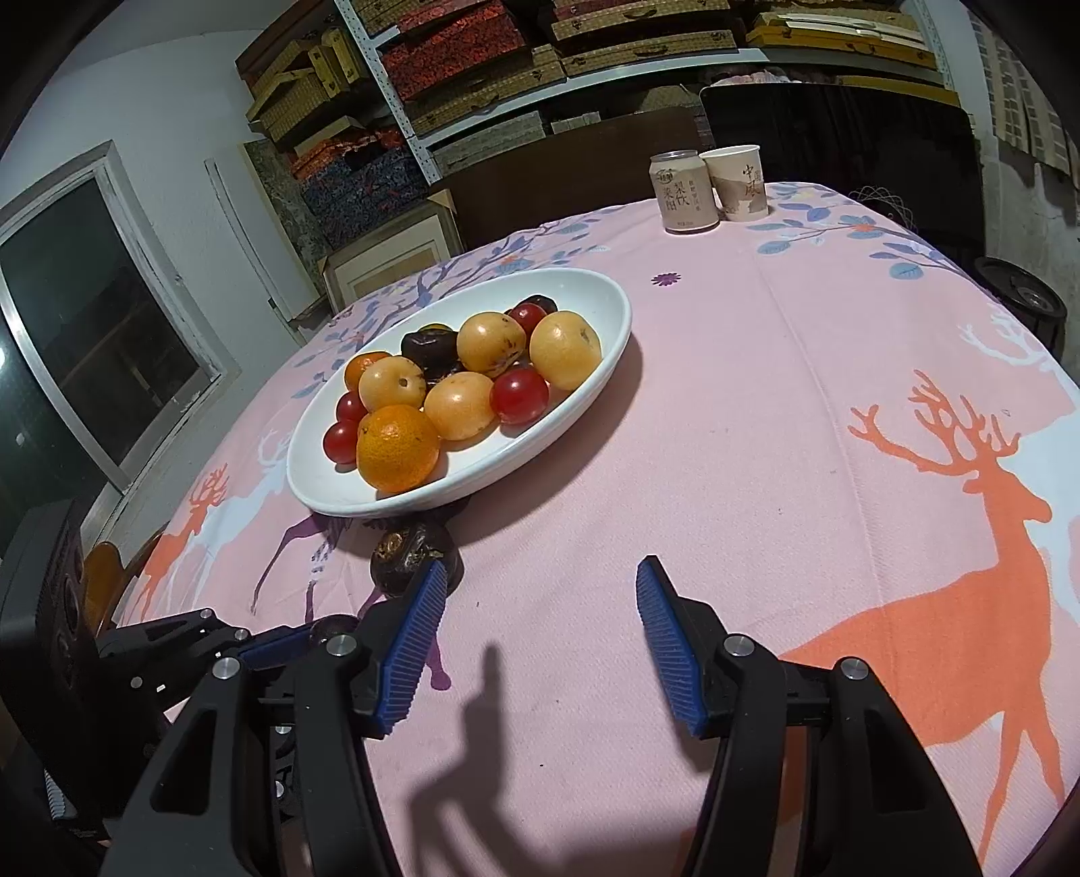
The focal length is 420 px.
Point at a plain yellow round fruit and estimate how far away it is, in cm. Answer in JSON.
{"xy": [564, 345], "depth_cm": 20.3}
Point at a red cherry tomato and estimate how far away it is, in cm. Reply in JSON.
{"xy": [519, 394], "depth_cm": 21.1}
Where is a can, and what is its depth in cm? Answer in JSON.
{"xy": [680, 181], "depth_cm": 34.3}
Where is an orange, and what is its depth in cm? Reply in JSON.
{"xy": [395, 440], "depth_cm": 19.7}
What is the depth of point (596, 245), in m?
0.43
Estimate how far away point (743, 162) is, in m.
0.32
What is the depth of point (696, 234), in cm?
38.0
